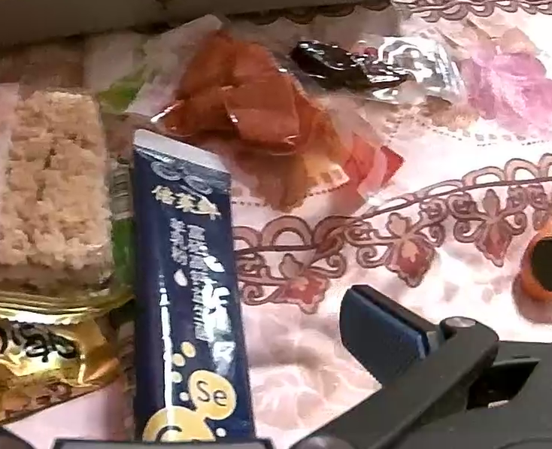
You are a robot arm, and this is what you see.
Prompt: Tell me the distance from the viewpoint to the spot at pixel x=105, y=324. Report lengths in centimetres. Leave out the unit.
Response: 18.3

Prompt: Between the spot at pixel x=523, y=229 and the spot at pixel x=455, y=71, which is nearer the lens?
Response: spot at pixel x=523, y=229

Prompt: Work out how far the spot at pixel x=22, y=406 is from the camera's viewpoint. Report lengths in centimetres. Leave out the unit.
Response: 15.9

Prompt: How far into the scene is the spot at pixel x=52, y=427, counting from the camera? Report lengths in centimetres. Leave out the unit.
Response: 16.1

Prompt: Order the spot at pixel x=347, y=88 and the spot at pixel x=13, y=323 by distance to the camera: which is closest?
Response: spot at pixel x=13, y=323

